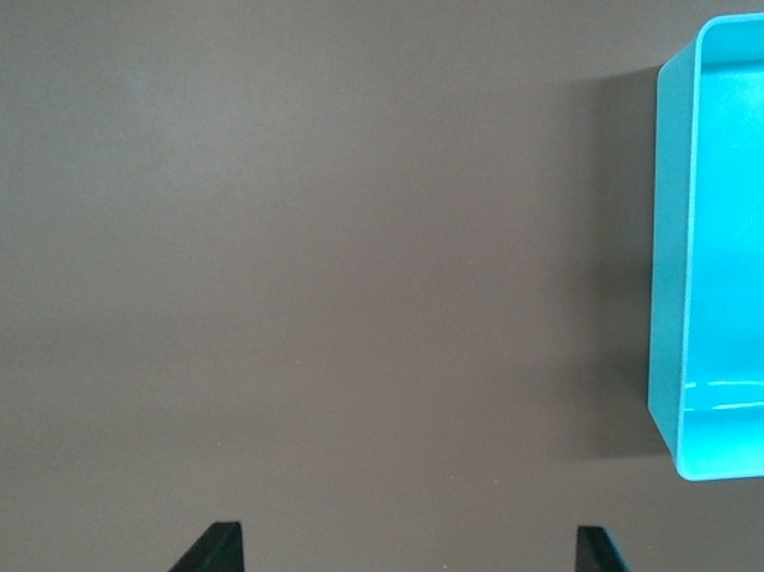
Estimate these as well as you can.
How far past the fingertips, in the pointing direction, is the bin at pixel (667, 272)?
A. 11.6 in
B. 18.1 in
A. 11.6 in

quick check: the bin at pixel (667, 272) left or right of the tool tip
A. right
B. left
A. right

